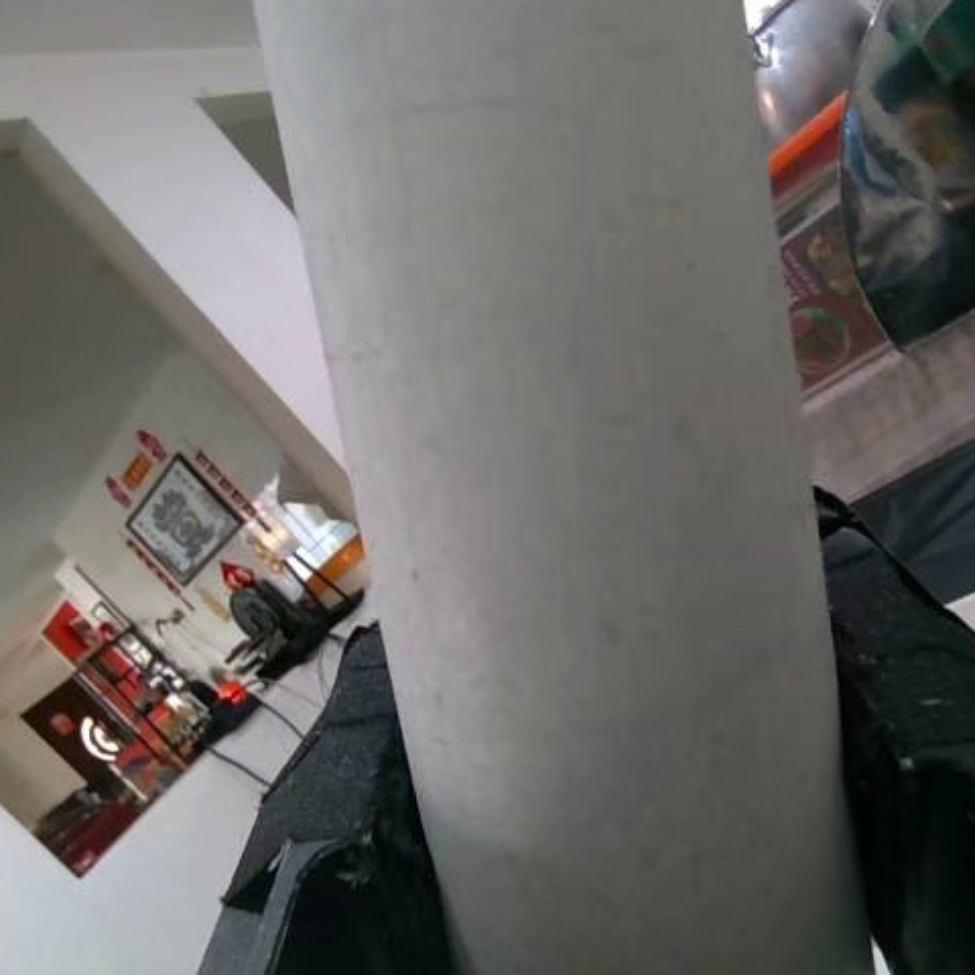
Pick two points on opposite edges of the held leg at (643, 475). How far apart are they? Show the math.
True size ≈ 3.4 cm
Opposite edges: (357, 516), (808, 452)
Apparent size = √((808 − 357)² + (516 − 452)²) = 456 px
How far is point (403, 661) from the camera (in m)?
0.062
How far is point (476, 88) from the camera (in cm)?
5.3
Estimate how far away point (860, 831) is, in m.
0.064
